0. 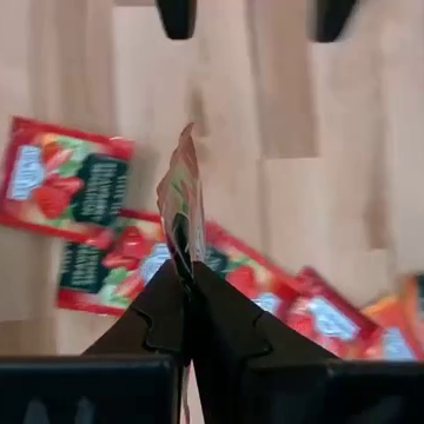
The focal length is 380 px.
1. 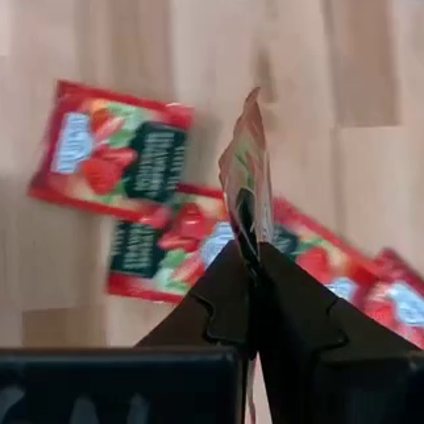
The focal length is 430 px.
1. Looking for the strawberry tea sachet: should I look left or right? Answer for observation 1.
left
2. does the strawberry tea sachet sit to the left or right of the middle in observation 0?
left
